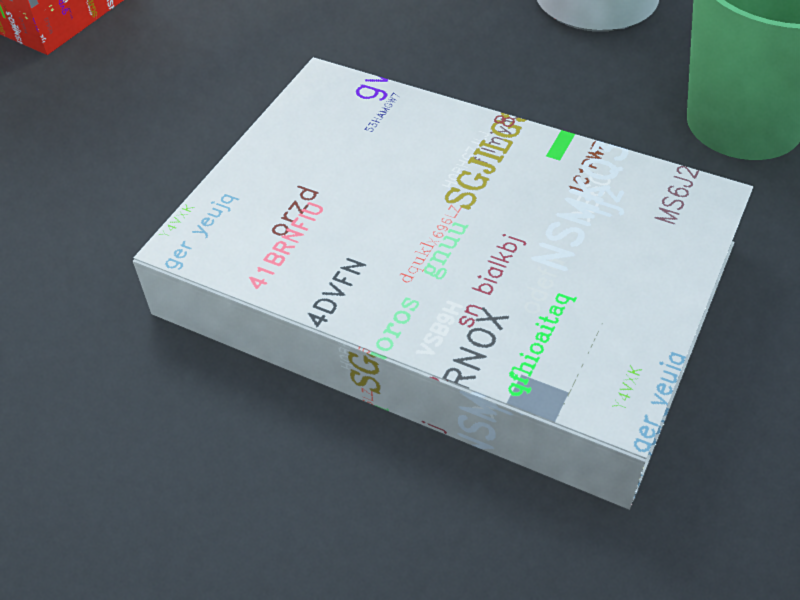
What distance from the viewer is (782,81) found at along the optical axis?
16.71 inches

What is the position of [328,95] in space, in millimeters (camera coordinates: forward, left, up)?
(454, 33, 94)

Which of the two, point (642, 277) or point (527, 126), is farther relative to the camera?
point (527, 126)

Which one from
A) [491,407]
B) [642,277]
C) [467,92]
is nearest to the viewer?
[491,407]

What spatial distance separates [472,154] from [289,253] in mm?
94

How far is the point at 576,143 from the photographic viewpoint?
429mm

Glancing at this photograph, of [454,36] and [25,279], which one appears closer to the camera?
[25,279]

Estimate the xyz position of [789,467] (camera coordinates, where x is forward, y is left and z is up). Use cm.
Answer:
(36.3, -14.4, -6.2)

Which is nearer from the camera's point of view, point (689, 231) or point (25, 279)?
point (689, 231)

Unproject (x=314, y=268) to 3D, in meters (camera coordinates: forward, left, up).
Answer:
(0.386, 0.034, 0.012)

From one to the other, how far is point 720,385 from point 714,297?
0.045 metres

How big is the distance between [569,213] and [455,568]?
0.492 ft

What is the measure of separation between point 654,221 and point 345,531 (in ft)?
0.568

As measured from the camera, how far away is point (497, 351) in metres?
0.358

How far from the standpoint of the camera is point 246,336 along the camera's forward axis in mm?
394

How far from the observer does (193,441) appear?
37.8cm

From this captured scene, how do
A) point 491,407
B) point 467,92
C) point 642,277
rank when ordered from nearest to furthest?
1. point 491,407
2. point 642,277
3. point 467,92

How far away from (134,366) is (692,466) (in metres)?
0.222

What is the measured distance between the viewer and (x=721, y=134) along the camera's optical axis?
463mm

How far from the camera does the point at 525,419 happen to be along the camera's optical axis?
0.343m

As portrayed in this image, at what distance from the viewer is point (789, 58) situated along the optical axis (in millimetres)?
413

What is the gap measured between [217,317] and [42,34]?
23.3 cm

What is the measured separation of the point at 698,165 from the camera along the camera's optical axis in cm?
46.8
